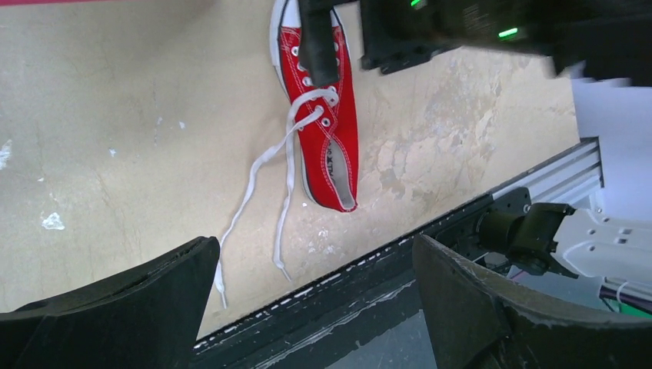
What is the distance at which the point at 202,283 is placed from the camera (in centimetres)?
12.9

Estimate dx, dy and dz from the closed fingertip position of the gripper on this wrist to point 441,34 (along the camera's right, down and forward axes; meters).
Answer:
(0.069, -0.110, 0.034)

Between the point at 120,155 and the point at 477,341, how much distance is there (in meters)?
0.358

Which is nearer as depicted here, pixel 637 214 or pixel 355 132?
pixel 355 132

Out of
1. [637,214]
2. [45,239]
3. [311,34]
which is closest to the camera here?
[311,34]

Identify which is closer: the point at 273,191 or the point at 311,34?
the point at 311,34

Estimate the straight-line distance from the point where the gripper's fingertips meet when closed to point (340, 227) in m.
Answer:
0.286

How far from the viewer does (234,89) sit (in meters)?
0.366

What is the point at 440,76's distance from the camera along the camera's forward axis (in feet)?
1.537

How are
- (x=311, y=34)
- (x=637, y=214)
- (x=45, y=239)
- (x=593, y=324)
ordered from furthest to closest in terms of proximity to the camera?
(x=637, y=214), (x=45, y=239), (x=311, y=34), (x=593, y=324)

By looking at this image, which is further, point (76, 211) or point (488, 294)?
point (76, 211)

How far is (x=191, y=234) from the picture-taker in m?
0.363

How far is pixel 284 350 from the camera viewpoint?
16.20 inches

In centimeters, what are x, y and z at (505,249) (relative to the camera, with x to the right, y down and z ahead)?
(24.2, 8.6, 45.6)

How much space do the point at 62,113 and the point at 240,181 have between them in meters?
0.177

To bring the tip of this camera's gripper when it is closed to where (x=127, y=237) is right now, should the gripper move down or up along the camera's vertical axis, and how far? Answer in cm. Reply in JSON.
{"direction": "down", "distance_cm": 2.7}

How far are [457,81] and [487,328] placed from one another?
0.467 meters

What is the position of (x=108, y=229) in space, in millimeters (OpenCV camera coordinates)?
(-226, 42, 333)

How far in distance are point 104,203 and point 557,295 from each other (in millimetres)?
711

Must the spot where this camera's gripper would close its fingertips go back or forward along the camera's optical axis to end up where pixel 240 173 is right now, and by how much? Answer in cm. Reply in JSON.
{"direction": "forward", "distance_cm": 22.9}

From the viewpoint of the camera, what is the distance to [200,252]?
0.413 ft

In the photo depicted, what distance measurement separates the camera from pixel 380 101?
436 millimetres

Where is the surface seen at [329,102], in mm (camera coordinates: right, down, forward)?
(-2, -92, 359)

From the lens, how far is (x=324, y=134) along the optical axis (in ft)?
1.157

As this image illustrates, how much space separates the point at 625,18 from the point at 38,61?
1.365ft

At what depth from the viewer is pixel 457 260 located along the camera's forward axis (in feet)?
0.353
